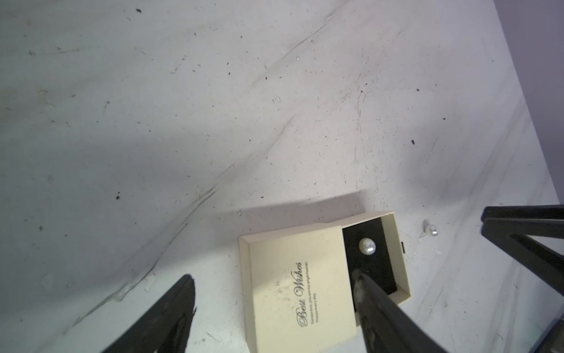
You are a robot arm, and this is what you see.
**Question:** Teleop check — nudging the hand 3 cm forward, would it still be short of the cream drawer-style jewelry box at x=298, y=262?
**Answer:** Yes

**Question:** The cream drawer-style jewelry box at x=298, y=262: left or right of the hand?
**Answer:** right

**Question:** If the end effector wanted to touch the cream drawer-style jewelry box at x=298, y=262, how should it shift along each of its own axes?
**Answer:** Right: 1.5 cm, down: 3.2 cm and forward: 4.0 cm

